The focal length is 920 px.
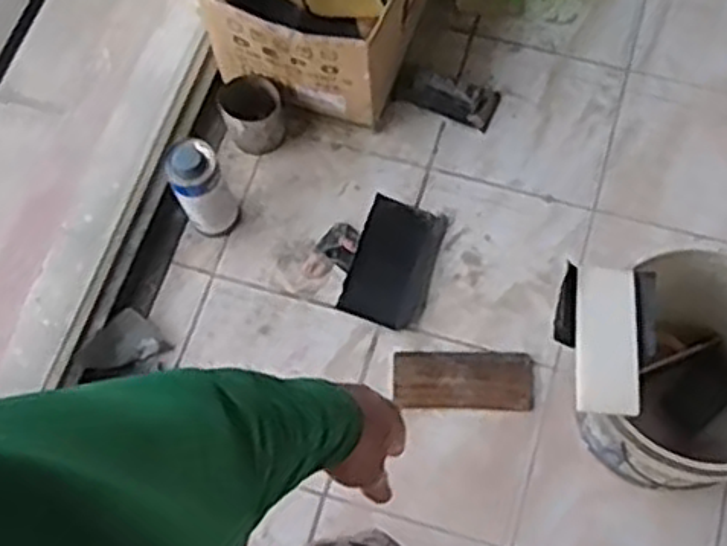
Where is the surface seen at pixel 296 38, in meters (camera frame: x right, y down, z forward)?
(-0.111, -0.389, 1.537)

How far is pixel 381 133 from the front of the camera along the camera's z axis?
5.804 ft

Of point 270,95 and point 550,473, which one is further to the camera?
point 270,95

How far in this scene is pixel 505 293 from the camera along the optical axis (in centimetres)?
162.7

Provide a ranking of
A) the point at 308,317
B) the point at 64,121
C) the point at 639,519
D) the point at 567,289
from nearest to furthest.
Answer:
the point at 567,289
the point at 639,519
the point at 308,317
the point at 64,121

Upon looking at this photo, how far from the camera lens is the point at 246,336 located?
5.373ft

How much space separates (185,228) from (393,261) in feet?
1.28

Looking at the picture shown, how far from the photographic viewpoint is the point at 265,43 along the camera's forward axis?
5.186 ft

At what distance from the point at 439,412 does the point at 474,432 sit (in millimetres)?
69

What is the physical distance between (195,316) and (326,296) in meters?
0.23

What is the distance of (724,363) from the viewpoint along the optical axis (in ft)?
4.72

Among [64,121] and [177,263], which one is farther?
[64,121]

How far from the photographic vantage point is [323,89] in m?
1.65

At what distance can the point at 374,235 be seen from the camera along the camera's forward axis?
1.68 meters

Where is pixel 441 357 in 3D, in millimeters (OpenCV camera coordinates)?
(135, 147, 1596)

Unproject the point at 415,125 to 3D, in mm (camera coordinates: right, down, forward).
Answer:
(100, -284, 1777)

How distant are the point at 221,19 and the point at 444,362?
0.69 metres

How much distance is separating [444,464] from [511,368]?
20.0cm

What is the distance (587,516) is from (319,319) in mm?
564

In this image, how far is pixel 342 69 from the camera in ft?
5.14

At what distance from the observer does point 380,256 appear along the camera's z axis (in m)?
1.67

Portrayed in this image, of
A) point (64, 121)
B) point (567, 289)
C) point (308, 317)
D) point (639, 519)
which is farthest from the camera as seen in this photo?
point (64, 121)

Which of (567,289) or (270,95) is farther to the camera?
(270,95)
